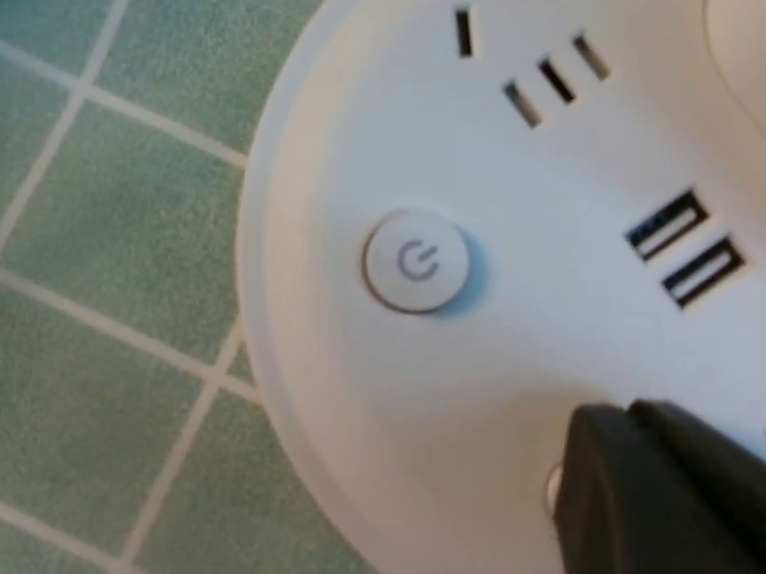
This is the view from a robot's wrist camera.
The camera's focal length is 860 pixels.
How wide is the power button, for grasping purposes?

1.5 cm

